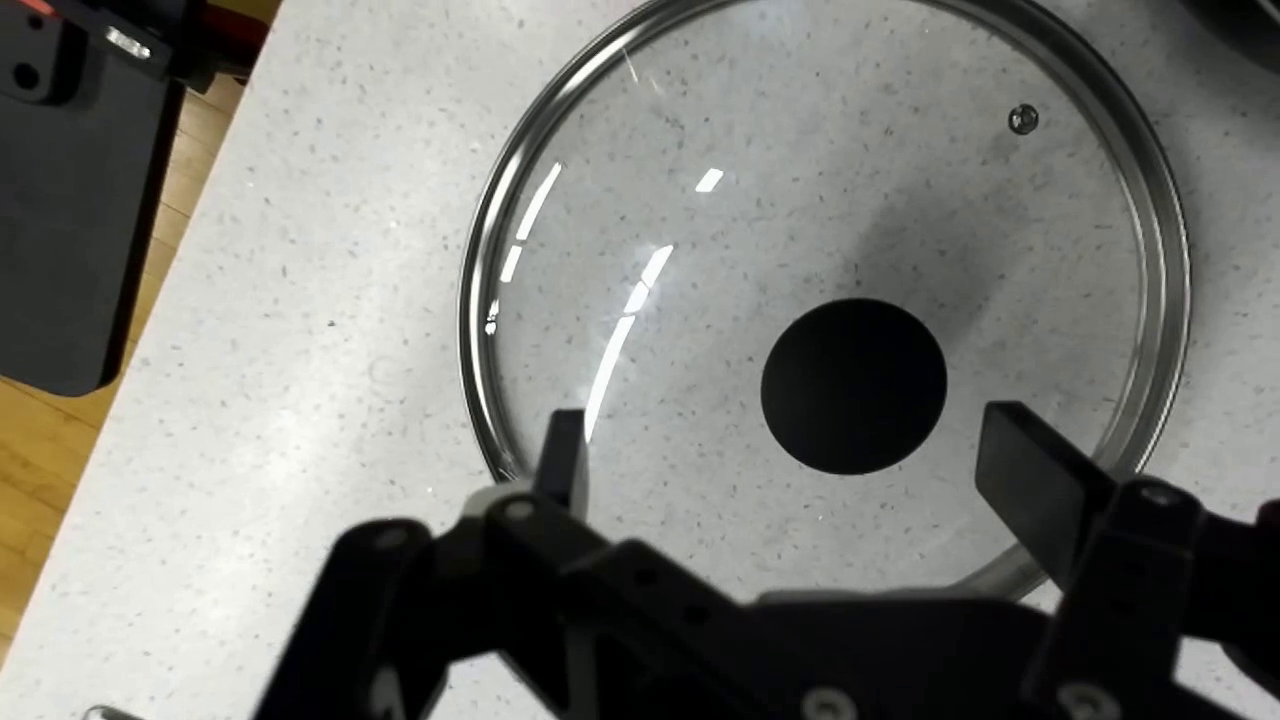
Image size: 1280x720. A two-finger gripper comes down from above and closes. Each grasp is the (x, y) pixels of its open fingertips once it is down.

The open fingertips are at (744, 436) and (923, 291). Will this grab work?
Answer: Yes

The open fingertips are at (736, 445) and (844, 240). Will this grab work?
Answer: Yes

